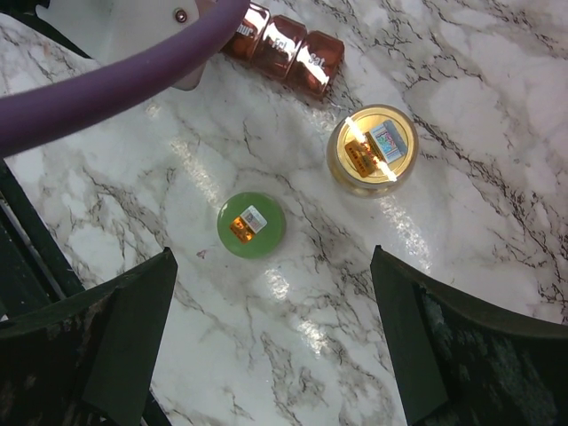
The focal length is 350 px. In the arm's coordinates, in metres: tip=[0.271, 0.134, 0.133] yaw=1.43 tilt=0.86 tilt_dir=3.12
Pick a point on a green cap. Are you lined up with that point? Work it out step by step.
Green cap: pixel (251, 224)
Spot straight below the gripper: (301, 236)
Gap right in the image: about -0.035 m
Gap up in the image: about 0.010 m
Image right, in the arm's axes = (cos(yaw), sin(yaw)) = (cos(1.43), sin(1.43)) = (0.140, 0.990)
Image up, in the arm's axes = (-sin(yaw), cos(yaw)) = (-0.990, 0.140)
Move = gap right * image right + gap up * image up = -0.035 * (0.140, 0.990) + 0.010 * (-0.990, 0.140) = (-0.015, -0.033) m
New position = tip + move = (0.271, 0.134) + (-0.015, -0.033) = (0.256, 0.101) m
Length of the move = sqrt((-0.015)^2 + (-0.033)^2) = 0.036 m
Lined up (within 0.02 m)? 0.036 >= 0.02, so no
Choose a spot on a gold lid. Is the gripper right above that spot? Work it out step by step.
Gold lid: pixel (371, 149)
Spot straight below the gripper: (301, 236)
Gap right in the image: about 0.043 m
Gap up in the image: about 0.050 m
Image right, in the arm's axes = (cos(yaw), sin(yaw)) = (cos(1.43), sin(1.43)) = (0.140, 0.990)
Image up, in the arm's axes = (-sin(yaw), cos(yaw)) = (-0.990, 0.140)
Move = gap right * image right + gap up * image up = 0.043 * (0.140, 0.990) + 0.050 * (-0.990, 0.140) = (-0.043, 0.050) m
New position = tip + move = (0.271, 0.134) + (-0.043, 0.050) = (0.228, 0.184) m
Length of the move = sqrt((-0.043)^2 + 0.050^2) = 0.066 m
Lined up (within 0.02 m)? 0.066 >= 0.02, so no
